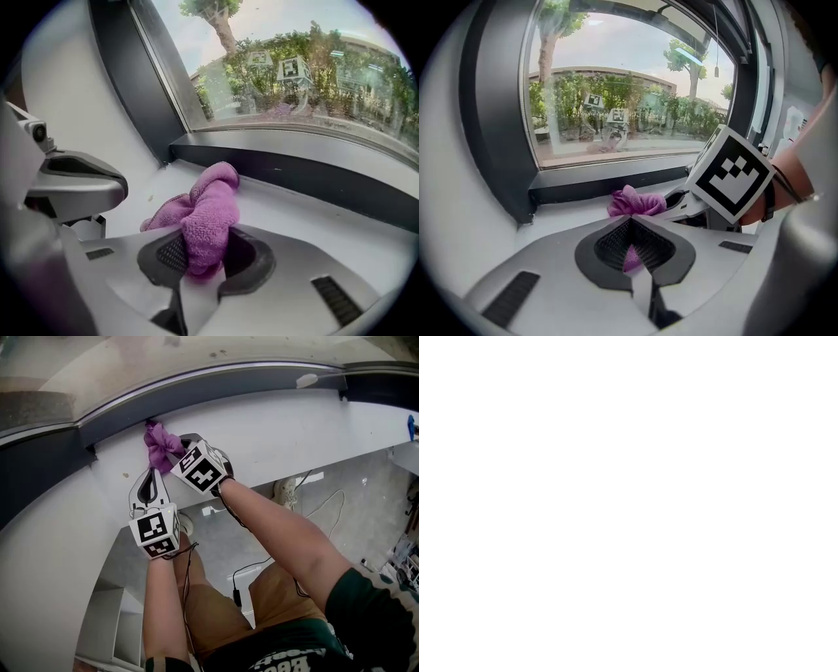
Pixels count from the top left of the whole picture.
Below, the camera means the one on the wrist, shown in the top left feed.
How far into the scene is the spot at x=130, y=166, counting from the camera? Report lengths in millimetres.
240

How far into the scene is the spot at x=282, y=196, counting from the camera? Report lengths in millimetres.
107

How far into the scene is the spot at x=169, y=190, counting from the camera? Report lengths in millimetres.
202

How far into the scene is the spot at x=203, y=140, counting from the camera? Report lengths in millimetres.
192

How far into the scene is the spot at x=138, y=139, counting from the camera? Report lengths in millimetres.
239

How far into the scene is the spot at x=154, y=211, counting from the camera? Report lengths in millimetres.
168

